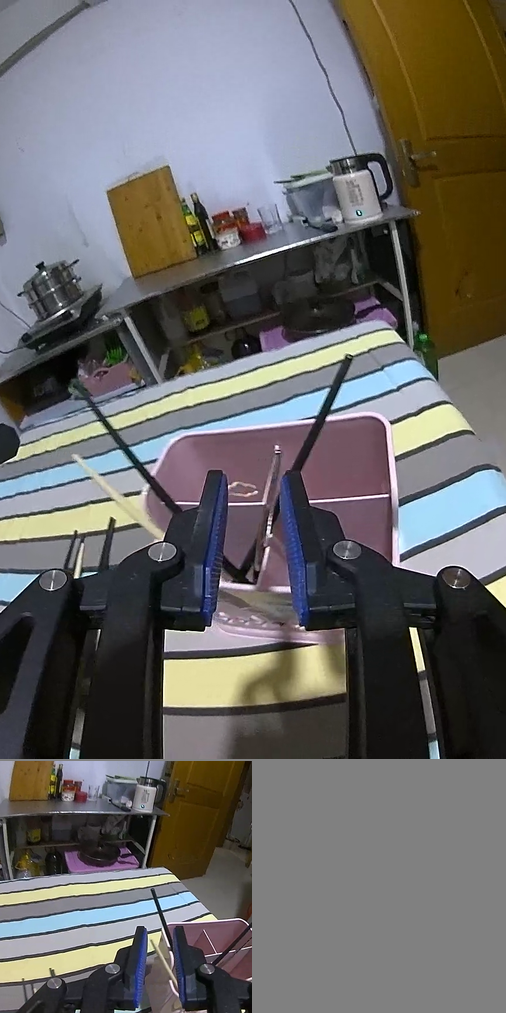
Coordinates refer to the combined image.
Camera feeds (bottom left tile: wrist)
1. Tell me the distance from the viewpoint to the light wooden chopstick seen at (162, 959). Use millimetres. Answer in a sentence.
The light wooden chopstick seen at (162, 959) sits 225 millimetres from the camera.
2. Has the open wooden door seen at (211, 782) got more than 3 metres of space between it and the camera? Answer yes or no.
no
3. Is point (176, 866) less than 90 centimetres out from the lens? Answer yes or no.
no
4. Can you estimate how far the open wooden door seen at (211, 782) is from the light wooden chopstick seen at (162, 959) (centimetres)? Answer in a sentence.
The direct distance between the light wooden chopstick seen at (162, 959) and the open wooden door seen at (211, 782) works out to 165.3 centimetres.
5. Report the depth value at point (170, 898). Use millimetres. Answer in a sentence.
The camera sees point (170, 898) at a depth of 517 millimetres.
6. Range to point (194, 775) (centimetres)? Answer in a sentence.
Point (194, 775) lies at roughly 125.9 centimetres from the camera.
